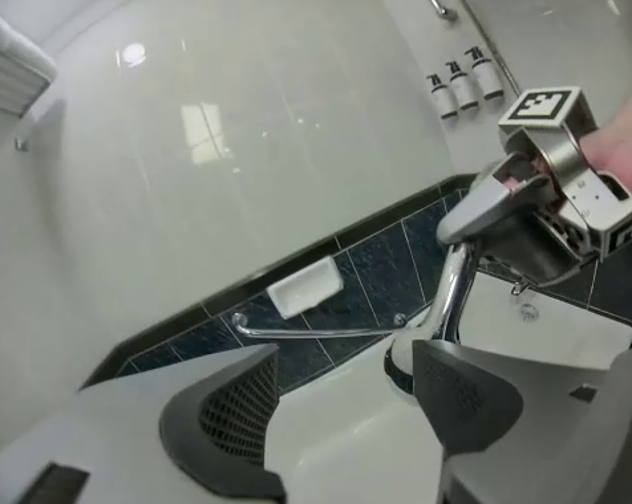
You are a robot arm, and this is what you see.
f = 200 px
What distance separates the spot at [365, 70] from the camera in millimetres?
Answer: 531 millimeters
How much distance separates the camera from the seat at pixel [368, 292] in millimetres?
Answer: I don't see the seat anywhere in the frame.
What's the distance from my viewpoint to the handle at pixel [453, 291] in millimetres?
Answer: 144 millimeters
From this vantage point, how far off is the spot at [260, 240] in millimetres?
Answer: 594 millimeters
